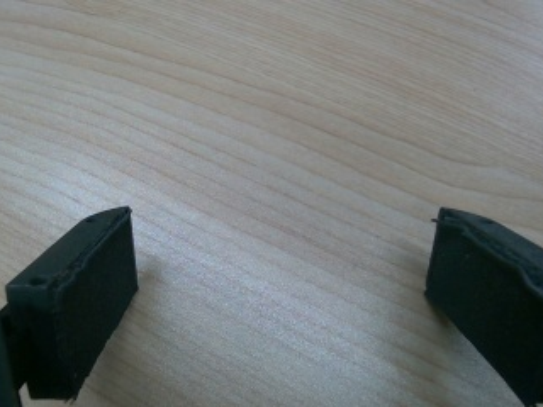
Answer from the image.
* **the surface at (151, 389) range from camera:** 8.8 cm
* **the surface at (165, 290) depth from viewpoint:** 9.9 cm
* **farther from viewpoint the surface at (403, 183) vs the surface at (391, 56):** The surface at (391, 56)
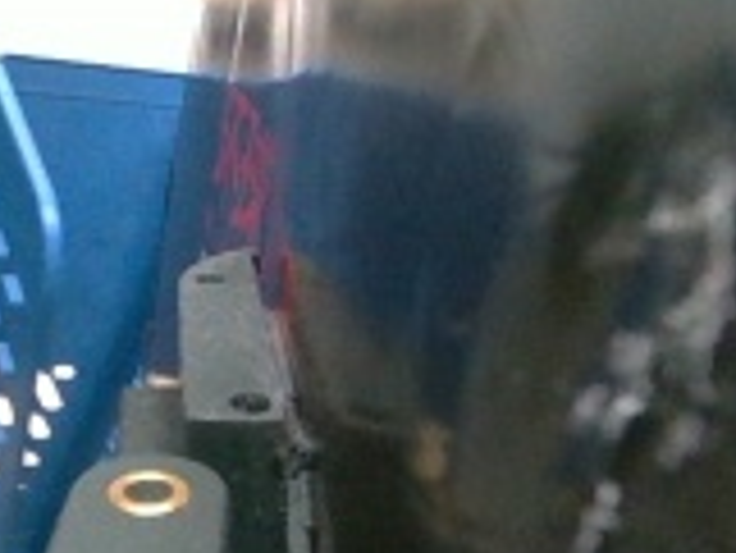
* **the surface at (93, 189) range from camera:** 31.8 cm
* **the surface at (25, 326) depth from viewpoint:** 23.5 cm
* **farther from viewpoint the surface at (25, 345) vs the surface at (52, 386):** The surface at (52, 386)
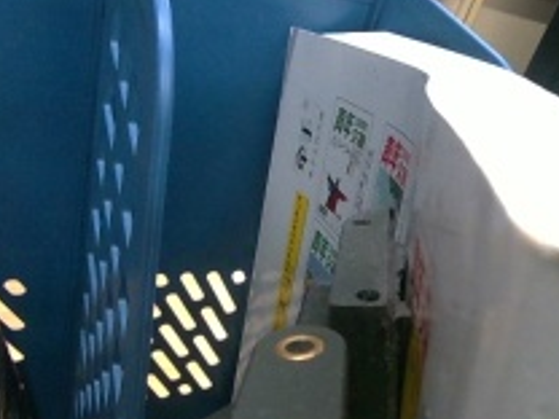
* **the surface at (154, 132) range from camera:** 10.2 cm
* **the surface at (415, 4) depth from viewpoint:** 17.5 cm
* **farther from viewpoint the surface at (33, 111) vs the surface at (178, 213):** The surface at (178, 213)
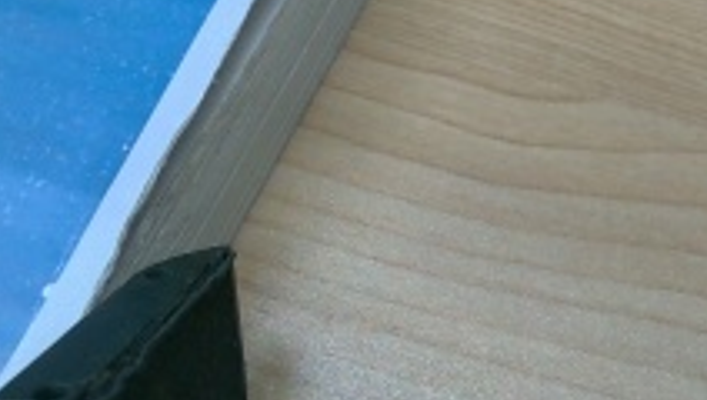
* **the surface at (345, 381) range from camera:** 10.3 cm
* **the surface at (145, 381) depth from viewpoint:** 6.8 cm
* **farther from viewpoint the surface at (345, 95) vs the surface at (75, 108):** The surface at (345, 95)
